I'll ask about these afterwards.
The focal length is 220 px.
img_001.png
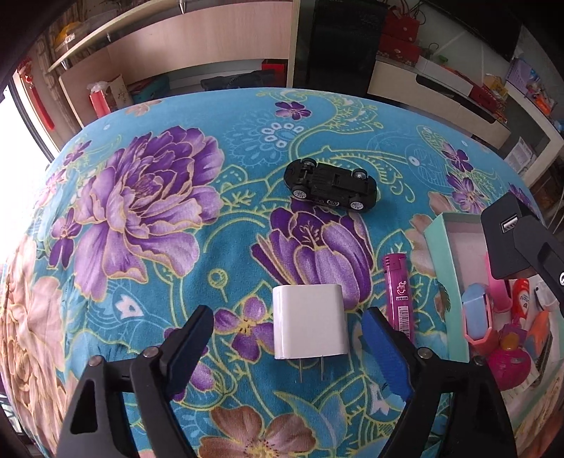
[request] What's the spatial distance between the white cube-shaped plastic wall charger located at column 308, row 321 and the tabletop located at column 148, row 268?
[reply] roughly 12.2 centimeters
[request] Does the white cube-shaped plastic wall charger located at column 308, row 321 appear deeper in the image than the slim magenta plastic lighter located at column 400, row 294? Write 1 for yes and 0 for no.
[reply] 0
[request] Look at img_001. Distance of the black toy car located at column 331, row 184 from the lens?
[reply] roughly 15.7 centimeters
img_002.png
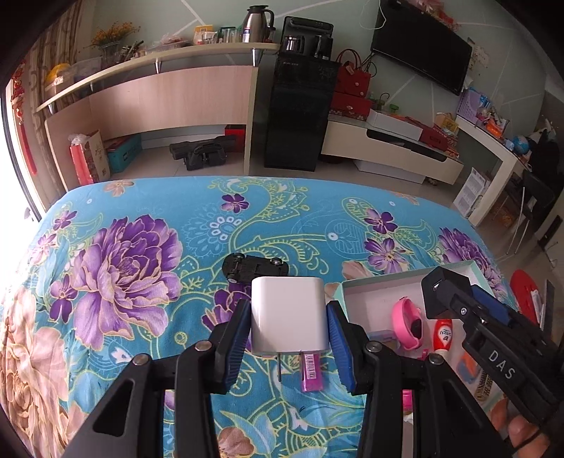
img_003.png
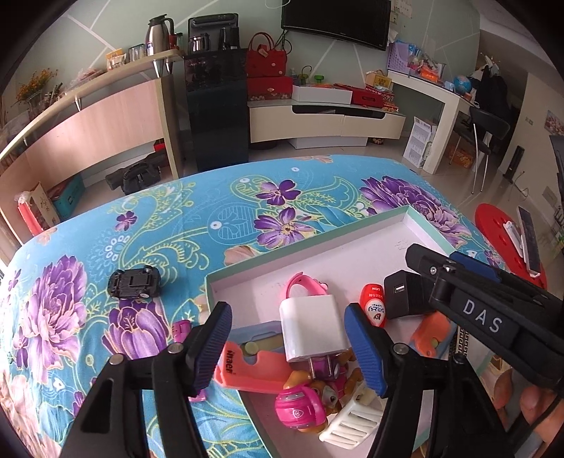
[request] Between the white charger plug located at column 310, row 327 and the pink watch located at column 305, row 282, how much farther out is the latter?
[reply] roughly 7.4 centimeters
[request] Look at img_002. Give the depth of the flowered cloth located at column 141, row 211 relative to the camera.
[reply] roughly 29.2 centimeters
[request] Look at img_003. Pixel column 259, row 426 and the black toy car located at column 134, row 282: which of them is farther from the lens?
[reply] the black toy car located at column 134, row 282
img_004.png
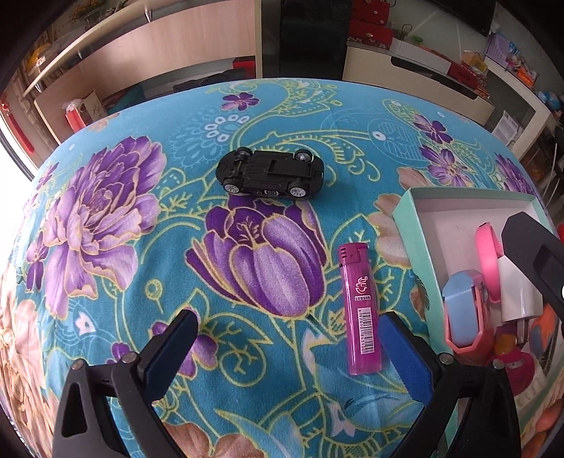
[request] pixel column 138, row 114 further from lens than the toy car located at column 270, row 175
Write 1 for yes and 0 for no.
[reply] 1
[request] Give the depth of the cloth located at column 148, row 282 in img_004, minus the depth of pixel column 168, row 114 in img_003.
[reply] -58.9 centimeters
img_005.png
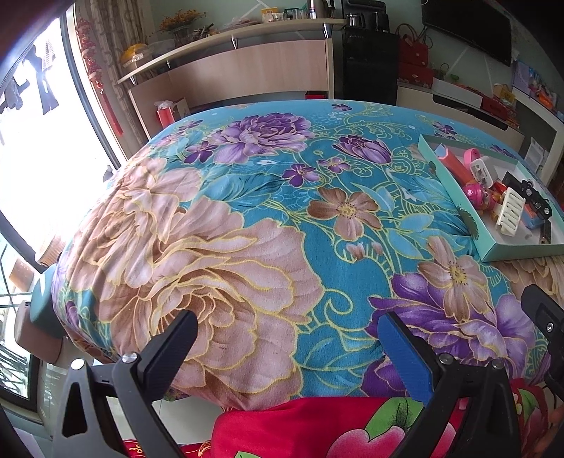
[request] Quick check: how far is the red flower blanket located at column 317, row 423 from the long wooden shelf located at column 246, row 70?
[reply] roughly 170.2 centimeters
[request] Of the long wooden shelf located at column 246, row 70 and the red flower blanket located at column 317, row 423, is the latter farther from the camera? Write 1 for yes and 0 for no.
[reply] 0
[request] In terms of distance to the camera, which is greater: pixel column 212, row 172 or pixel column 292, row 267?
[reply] pixel column 212, row 172
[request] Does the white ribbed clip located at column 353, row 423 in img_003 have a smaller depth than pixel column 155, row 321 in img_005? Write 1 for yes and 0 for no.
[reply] 1
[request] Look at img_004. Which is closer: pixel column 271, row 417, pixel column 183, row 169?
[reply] pixel column 271, row 417
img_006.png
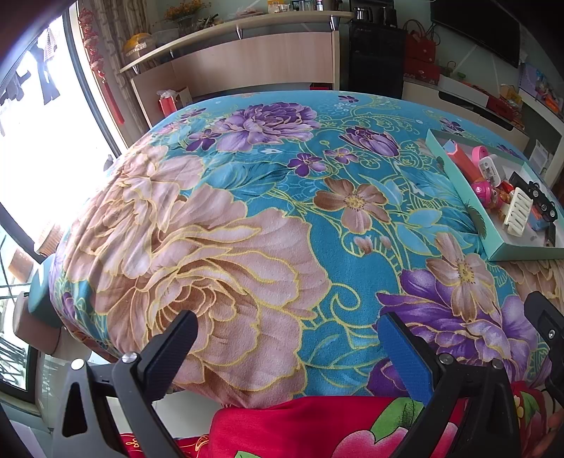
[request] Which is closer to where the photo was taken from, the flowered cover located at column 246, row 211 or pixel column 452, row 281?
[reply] pixel column 452, row 281
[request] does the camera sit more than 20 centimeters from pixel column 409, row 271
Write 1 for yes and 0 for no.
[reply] 0
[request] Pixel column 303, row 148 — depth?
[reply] roughly 26.4 centimeters
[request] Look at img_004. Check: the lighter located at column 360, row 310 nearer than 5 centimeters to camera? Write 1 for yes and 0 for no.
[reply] 0
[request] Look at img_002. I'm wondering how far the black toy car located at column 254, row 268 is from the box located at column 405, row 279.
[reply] roughly 19.9 centimeters
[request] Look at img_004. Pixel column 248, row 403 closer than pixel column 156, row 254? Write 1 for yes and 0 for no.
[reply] 1
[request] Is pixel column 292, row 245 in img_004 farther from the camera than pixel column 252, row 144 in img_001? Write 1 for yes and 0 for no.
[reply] 0
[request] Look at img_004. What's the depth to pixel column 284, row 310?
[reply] roughly 12.0 centimeters
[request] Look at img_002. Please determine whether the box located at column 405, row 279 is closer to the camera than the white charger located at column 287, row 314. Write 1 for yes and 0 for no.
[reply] 0
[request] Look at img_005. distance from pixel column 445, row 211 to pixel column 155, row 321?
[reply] roughly 32.5 centimeters
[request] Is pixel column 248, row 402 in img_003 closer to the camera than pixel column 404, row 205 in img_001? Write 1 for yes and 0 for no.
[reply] 1
